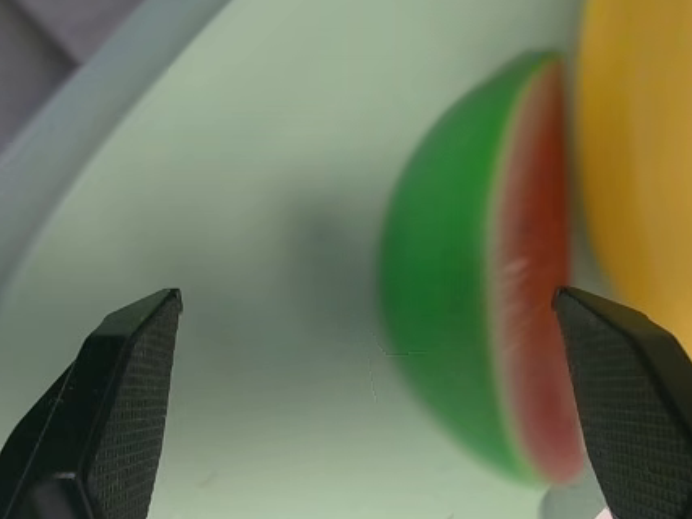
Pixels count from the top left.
| estimated depth of the spot at pixel (x=328, y=119) | 7.6 inches |
| the spot at pixel (x=252, y=51) distance from viewpoint | 7.3 inches |
| the spot at pixel (x=381, y=497) distance from viewpoint | 8.4 inches |
